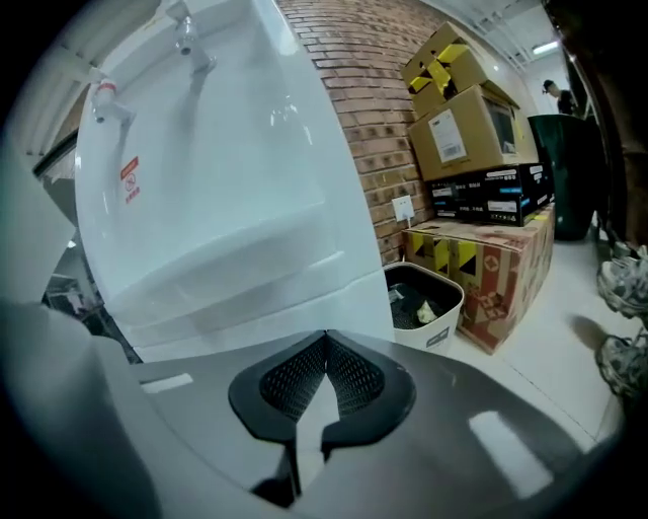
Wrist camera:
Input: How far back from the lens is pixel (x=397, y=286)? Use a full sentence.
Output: Pixel (x=397, y=286) has a depth from the camera of 465 mm.
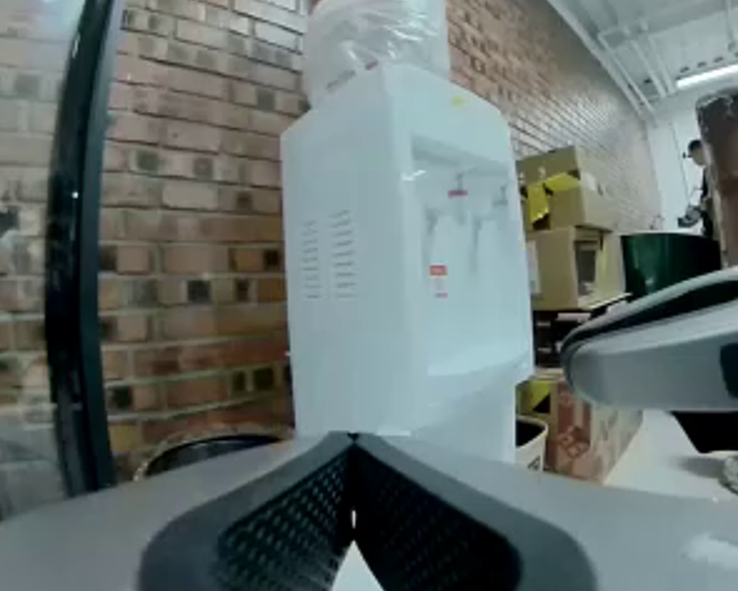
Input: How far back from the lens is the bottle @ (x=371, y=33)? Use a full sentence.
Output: The bottle @ (x=371, y=33) has a depth from the camera of 484 mm.
